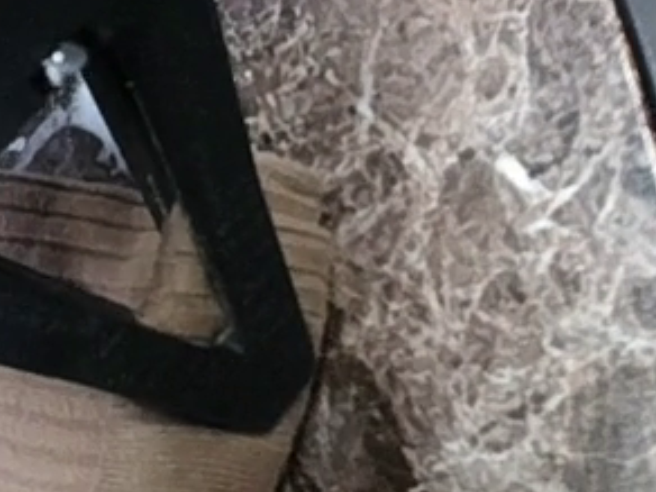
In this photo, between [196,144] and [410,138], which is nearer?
[196,144]

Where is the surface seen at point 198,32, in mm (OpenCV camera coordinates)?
(-15, -26, 90)

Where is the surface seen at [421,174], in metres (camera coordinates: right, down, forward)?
(0.017, -0.013, 0.140)

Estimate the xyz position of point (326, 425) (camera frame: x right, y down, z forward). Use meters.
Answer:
(0.000, 0.032, 0.136)

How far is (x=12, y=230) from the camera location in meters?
0.161

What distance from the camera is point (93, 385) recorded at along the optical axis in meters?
0.097

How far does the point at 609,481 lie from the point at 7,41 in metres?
0.111

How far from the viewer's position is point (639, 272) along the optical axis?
125 millimetres

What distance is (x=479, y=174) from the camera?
0.449ft

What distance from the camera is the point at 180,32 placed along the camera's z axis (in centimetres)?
8.9

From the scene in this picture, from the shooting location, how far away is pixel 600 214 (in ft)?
0.422

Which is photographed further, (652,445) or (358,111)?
(358,111)

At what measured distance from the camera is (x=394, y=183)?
0.142 metres

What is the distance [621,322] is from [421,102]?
0.054 metres

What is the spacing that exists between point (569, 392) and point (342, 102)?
0.068m

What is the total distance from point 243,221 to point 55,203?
0.233ft

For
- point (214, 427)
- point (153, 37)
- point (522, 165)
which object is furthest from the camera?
point (522, 165)

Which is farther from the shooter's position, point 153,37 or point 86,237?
point 86,237

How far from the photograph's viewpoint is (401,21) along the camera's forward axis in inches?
5.80

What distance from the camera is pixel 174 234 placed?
0.111 meters

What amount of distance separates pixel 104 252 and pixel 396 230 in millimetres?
58

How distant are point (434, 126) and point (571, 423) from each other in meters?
0.058

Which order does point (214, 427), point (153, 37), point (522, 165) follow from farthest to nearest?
point (522, 165) > point (214, 427) > point (153, 37)
